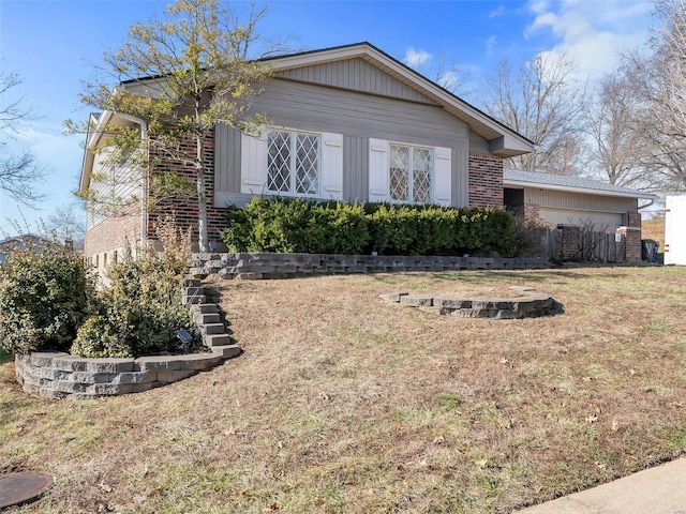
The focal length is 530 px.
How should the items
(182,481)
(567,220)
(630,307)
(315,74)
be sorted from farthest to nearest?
(567,220)
(315,74)
(630,307)
(182,481)

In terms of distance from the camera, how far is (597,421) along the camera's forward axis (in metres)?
3.89

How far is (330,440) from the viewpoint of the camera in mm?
3672

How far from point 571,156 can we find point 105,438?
33.0m

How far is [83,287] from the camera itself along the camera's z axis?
638cm

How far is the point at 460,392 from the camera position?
428 cm

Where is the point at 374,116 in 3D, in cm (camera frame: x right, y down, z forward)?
(69, -307, 1156)

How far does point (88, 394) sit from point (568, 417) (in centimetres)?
424

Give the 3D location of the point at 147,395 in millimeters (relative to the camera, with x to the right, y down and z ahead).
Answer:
(-1801, 1278, 4891)

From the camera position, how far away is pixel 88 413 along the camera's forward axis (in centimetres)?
464

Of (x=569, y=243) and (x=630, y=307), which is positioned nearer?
(x=630, y=307)

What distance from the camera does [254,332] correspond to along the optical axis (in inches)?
231

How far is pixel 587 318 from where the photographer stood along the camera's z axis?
6.19 meters

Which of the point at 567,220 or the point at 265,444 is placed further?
the point at 567,220

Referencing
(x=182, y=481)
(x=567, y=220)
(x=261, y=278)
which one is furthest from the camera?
(x=567, y=220)

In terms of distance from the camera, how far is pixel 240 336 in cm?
580

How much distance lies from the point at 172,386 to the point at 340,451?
7.18 ft

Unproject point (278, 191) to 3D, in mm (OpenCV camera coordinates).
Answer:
(-1278, -1299, 10469)

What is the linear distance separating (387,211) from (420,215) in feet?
2.15

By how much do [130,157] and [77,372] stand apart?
5020 mm

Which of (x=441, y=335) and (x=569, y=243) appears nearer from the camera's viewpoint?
(x=441, y=335)

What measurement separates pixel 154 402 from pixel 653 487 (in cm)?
383

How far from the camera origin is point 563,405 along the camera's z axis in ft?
13.4
